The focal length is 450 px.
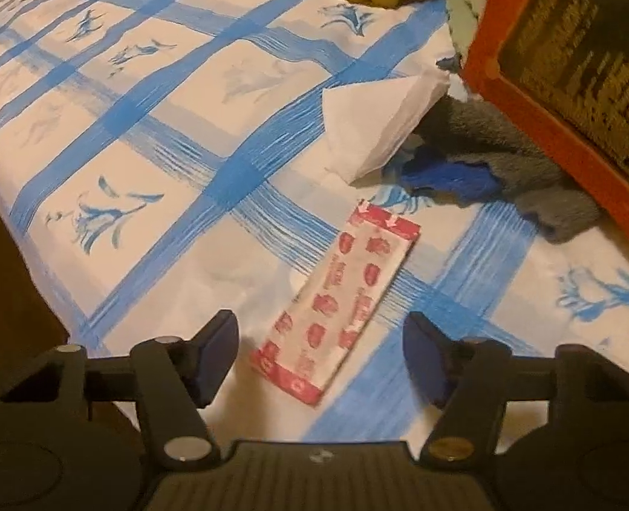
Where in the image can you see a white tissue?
[380,130]

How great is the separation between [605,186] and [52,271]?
0.27 meters

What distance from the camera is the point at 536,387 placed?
0.08 m

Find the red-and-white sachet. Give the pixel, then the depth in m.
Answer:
[344, 299], 0.183 m

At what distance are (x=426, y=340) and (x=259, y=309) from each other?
0.09 m

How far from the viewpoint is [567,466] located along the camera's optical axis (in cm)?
5.2

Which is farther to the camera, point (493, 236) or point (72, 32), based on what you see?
point (72, 32)

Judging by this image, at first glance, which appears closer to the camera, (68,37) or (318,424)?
(318,424)

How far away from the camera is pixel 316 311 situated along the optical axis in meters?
0.18

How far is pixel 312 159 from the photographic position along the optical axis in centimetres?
22.7

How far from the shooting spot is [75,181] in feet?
0.80

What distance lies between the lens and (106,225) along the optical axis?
0.729 ft

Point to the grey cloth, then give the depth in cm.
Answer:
(513,172), 18.9 cm

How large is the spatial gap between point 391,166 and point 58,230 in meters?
0.18

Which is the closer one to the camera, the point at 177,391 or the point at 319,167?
the point at 177,391

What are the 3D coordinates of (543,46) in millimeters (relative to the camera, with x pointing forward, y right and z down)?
(163, 100, -89)

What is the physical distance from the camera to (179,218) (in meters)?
0.22

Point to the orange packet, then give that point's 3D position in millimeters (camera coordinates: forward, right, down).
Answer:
(628, 69), at (136, 125, -70)

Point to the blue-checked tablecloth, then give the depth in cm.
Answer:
[150,81], 28.3 cm

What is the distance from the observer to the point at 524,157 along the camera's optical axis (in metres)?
0.19

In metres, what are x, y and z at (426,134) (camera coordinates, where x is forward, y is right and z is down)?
(0.208, 0.054, -0.058)

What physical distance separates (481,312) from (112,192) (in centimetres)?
19.9
